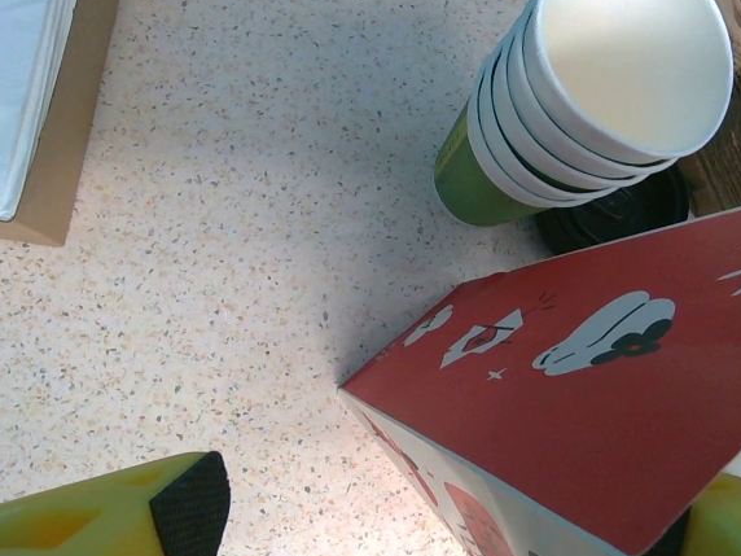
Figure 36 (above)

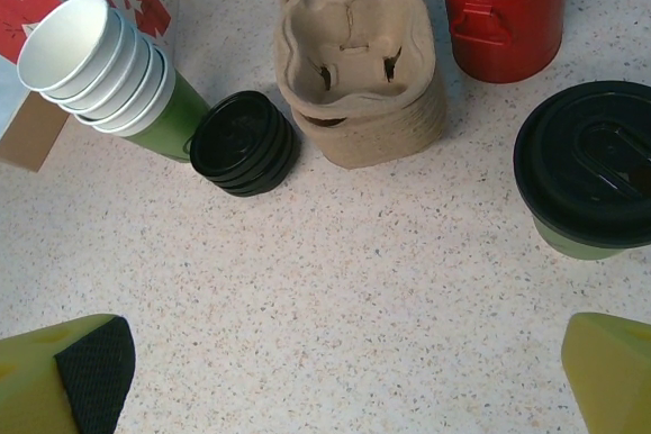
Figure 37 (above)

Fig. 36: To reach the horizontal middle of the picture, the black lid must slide left.
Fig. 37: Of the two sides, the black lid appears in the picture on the right.
